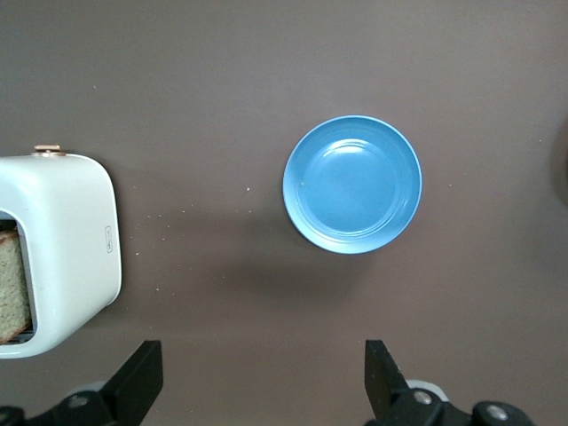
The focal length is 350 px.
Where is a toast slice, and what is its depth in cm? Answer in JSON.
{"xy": [13, 285], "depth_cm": 35.8}
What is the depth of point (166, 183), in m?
0.509
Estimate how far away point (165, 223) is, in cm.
52.0
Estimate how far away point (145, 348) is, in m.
0.140
